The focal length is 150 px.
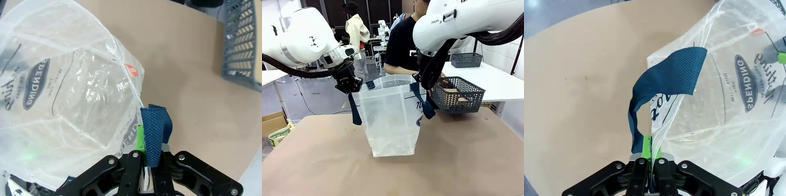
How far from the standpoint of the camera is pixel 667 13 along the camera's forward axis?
39.1 cm

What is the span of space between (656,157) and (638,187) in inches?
1.55

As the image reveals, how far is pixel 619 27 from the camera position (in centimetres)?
36.3

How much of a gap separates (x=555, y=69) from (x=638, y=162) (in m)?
0.379

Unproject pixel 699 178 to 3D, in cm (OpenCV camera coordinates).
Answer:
(2.7, 4.7, 8.4)

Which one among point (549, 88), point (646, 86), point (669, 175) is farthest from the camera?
point (549, 88)

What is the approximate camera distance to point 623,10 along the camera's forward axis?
35.9cm

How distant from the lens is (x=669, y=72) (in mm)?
115

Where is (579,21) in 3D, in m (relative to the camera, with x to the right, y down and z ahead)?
(-0.223, -0.241, 0.331)

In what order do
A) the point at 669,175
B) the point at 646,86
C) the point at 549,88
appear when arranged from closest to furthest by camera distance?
the point at 669,175 < the point at 646,86 < the point at 549,88

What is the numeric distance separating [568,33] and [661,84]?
0.374 metres

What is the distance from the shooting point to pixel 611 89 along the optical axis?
0.378 m

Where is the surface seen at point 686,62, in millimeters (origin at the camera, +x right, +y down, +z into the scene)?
(21, -32, 105)

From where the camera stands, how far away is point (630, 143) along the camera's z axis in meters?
0.404

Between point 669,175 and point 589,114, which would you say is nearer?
point 669,175

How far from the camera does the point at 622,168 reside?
9.5 cm

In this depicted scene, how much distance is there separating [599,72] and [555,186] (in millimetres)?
399

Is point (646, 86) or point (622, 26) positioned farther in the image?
point (622, 26)

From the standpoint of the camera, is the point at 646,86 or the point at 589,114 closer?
the point at 646,86

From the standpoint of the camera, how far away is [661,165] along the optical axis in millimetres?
99

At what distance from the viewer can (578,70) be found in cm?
35.0

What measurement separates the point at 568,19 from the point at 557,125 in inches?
12.05

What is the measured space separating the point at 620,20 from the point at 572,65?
0.184 metres
